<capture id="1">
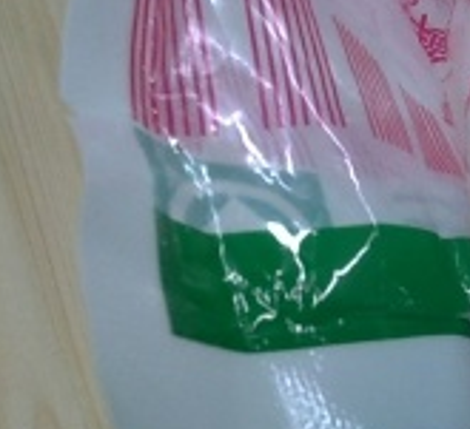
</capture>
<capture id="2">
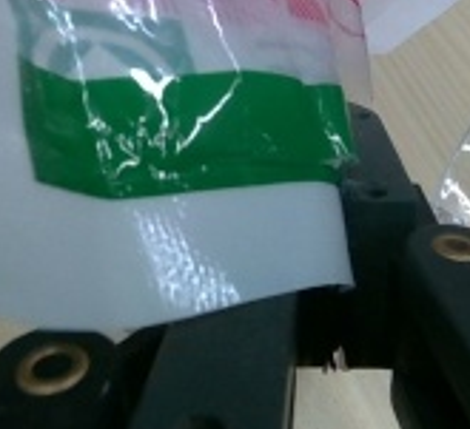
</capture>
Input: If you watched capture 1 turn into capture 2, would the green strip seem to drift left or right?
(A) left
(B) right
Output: A
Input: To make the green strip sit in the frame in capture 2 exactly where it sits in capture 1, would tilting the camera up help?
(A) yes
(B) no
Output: A
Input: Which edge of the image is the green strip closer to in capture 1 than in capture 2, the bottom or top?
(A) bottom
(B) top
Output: A
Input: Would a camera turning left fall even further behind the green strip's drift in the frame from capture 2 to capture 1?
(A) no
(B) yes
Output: B
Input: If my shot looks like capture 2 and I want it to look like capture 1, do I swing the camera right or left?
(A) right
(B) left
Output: B
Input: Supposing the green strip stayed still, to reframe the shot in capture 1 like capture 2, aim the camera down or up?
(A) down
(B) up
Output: A
